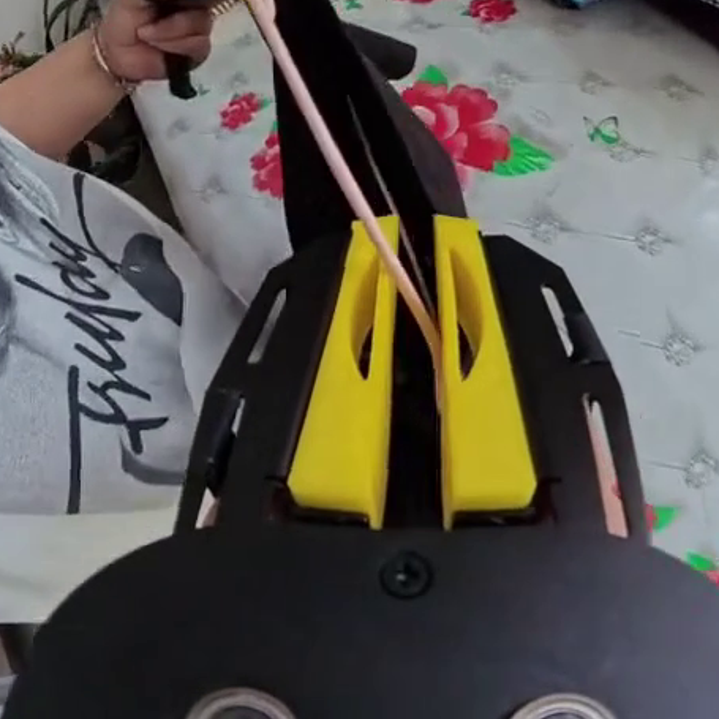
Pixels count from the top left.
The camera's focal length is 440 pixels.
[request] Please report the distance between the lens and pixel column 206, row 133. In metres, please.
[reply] 0.654
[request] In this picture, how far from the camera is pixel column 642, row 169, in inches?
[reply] 16.0
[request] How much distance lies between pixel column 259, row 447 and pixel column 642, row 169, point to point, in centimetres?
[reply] 52.4
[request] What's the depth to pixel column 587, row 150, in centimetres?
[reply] 43.4
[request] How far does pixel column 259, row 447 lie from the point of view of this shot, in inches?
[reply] 2.9
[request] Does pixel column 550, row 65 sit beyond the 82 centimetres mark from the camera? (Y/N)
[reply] N
